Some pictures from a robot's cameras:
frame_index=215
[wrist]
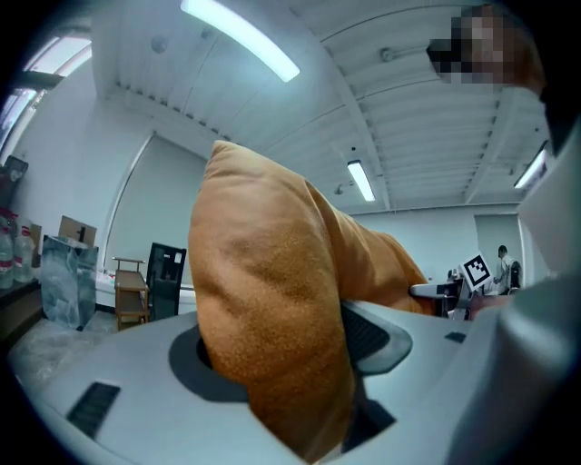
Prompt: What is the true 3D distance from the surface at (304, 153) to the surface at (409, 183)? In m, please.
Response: 2.19

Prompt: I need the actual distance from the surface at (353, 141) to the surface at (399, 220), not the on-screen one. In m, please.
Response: 2.42

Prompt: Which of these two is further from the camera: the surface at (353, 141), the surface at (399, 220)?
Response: surface at (399, 220)

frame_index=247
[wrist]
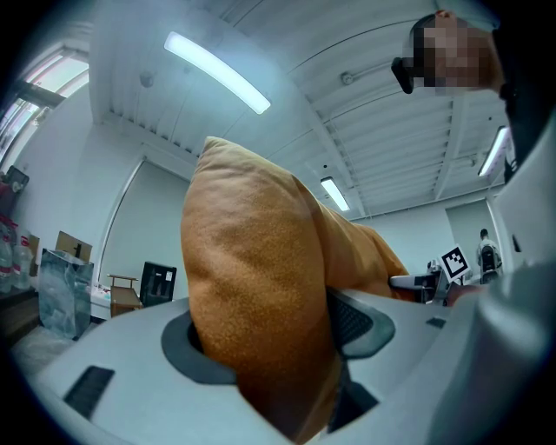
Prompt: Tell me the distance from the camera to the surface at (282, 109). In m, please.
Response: 1.27

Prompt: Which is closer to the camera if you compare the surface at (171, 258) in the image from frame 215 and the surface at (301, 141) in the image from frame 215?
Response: surface at (171, 258) in the image from frame 215

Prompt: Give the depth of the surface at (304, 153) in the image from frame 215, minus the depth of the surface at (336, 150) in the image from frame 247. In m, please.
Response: 0.55

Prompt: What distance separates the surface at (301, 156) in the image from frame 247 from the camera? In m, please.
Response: 1.94

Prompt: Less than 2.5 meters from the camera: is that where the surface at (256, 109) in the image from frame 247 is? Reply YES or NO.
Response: YES

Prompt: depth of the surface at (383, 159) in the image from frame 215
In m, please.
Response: 1.84

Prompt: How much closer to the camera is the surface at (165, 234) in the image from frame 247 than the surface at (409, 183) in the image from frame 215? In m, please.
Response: 0.40

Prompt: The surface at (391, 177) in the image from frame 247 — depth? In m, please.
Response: 2.00

